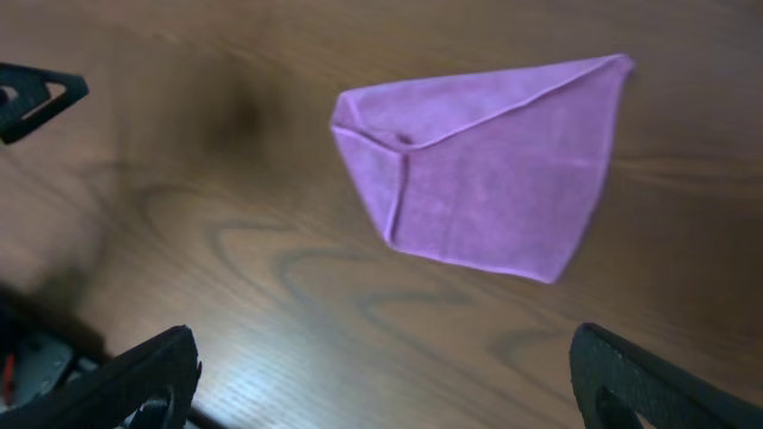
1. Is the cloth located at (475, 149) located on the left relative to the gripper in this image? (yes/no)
no
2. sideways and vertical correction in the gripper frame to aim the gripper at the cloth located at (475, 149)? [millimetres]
104 millimetres right, 42 millimetres down
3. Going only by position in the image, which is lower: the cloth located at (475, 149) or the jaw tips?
the jaw tips
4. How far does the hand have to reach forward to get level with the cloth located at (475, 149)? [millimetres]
around 343 millimetres
